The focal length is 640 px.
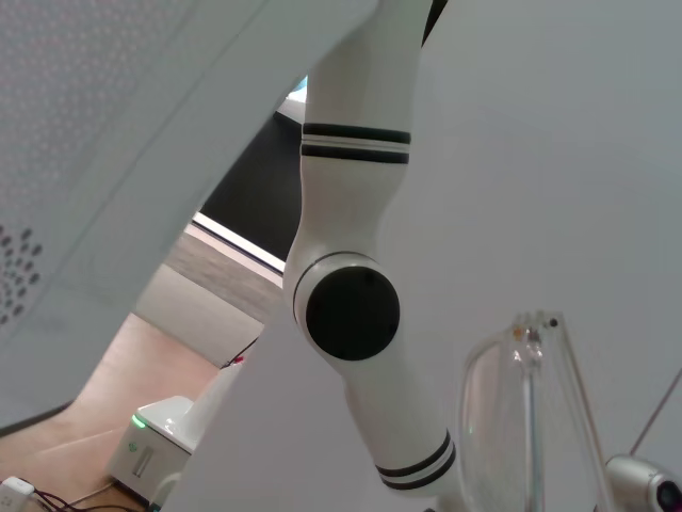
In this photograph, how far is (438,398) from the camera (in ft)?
2.249

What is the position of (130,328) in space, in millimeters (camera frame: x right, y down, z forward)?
(-1191, 386, 3555)

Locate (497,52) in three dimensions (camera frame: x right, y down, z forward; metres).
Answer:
(0.160, -0.219, 0.696)

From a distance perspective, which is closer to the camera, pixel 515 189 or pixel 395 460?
pixel 395 460

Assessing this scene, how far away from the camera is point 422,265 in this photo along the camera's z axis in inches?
27.45

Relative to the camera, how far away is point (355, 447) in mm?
699

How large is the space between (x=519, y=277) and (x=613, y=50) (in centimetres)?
25.3

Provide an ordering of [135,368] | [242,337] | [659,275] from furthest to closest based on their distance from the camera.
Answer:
[242,337]
[135,368]
[659,275]

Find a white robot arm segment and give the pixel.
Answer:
(352,266)

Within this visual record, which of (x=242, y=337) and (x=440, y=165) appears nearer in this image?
(x=440, y=165)

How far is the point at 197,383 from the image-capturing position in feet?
10.620

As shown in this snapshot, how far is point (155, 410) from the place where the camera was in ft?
6.961

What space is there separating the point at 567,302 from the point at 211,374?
298.4cm

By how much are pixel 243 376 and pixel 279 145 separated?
388.7cm

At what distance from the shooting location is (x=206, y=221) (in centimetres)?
459.1

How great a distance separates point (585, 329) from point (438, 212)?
19.1cm

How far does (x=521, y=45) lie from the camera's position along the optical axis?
692 mm

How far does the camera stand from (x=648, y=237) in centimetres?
65.4
